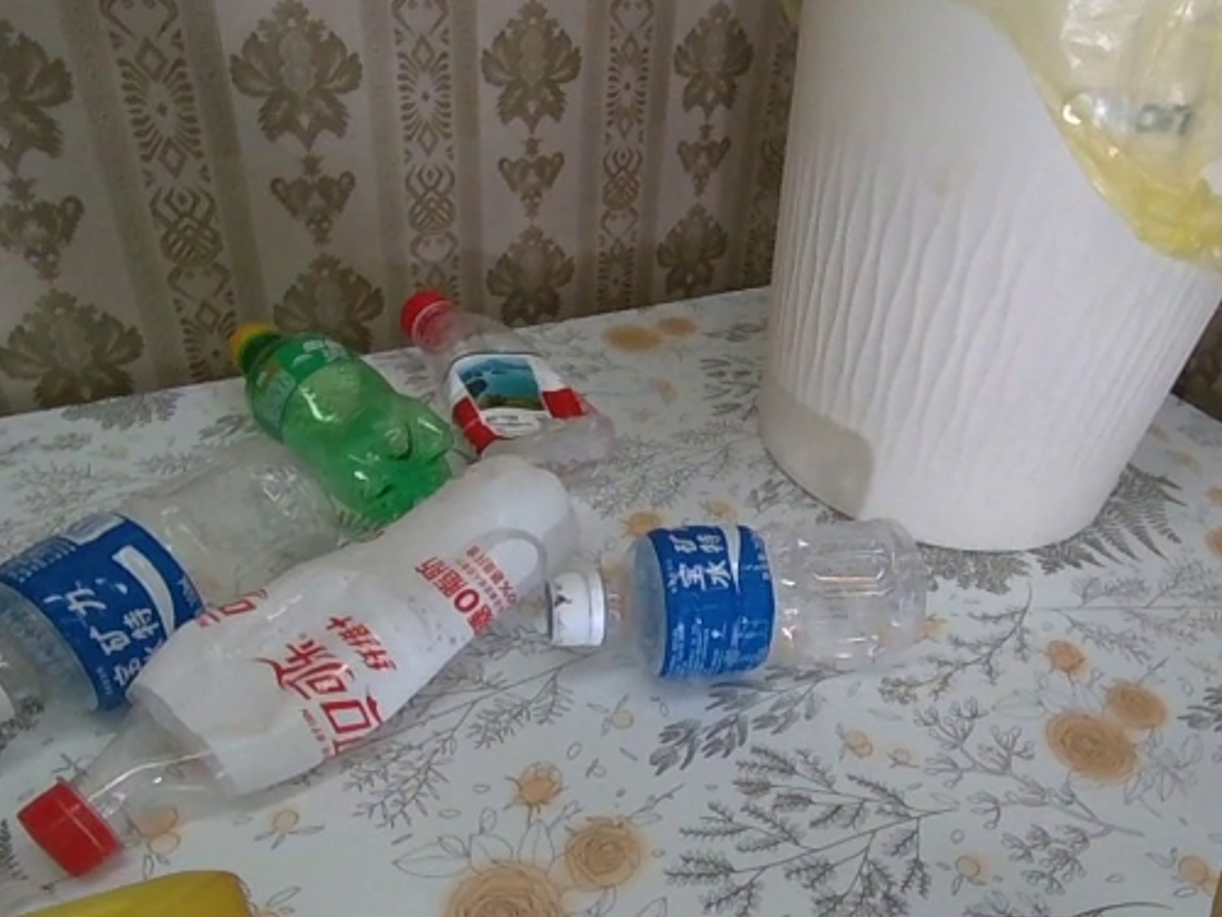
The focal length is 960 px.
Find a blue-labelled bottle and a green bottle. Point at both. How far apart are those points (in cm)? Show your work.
Blue-labelled bottle: at (702, 602), depth ≈ 38.1 cm
Green bottle: at (375, 443), depth ≈ 44.6 cm
Difference in the image plane ≈ 17.0 cm
Depth difference = 44.6 - 38.1 = 6.5 cm
Straight-line distance = √(difference in the image plane² + depth difference²) = √(17.0² + 6.5²) = 18.2 cm
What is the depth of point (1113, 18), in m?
0.327
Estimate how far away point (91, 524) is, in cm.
35.4
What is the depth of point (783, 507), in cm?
53.0
